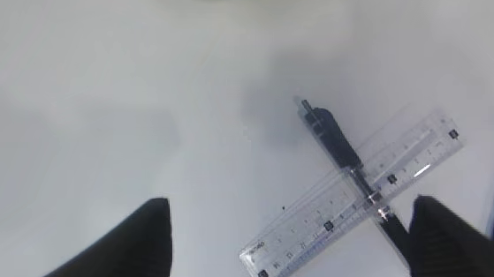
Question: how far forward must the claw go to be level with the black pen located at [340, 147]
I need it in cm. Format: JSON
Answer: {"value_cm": 16}

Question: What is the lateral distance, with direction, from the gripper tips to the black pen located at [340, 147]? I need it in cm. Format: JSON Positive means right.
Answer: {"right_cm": 3}

